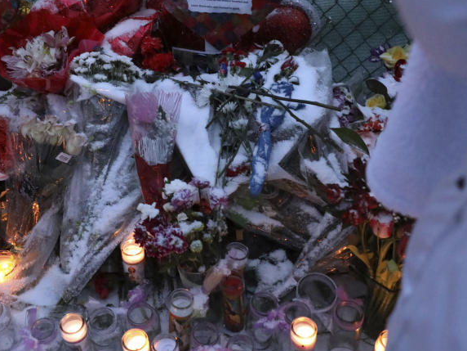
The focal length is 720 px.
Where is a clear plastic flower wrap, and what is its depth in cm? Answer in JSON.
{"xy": [90, 174], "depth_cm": 192.3}
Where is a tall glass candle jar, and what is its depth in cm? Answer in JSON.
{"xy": [76, 344], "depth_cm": 175.0}
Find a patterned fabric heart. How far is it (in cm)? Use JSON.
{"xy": [206, 2], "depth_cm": 200.3}
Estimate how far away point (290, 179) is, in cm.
180.3
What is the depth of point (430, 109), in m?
0.97
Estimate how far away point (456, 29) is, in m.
0.80
